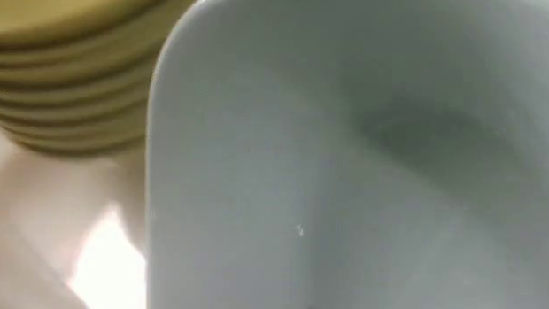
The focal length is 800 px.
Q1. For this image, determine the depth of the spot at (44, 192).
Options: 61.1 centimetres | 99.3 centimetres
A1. 61.1 centimetres

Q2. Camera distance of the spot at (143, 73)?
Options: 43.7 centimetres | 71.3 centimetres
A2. 43.7 centimetres

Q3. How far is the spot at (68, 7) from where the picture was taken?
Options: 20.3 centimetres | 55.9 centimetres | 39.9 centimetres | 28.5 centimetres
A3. 39.9 centimetres

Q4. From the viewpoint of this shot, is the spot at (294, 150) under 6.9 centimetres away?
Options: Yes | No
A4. No

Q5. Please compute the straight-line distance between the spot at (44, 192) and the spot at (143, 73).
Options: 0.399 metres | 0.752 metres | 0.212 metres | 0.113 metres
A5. 0.212 metres

